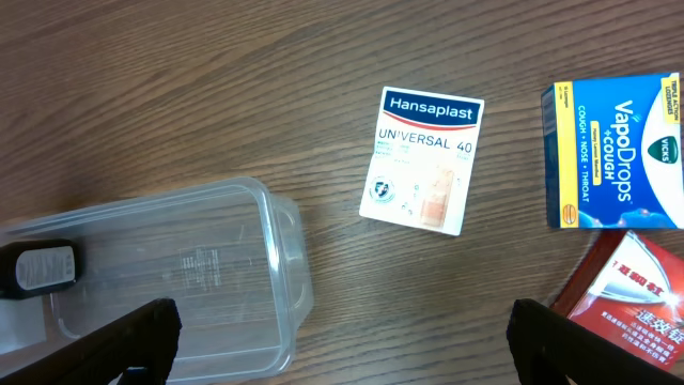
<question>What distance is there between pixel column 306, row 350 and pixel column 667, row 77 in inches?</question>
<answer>14.1 in.</answer>
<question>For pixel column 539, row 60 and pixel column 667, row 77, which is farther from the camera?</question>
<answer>Pixel column 539, row 60.</answer>
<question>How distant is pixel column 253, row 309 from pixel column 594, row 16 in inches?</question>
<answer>15.4 in.</answer>
